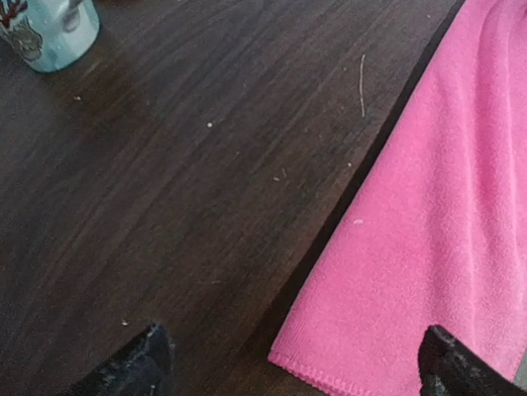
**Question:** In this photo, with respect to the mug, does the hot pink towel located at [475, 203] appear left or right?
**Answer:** Right.

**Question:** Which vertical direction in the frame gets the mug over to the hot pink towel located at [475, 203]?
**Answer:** Down.

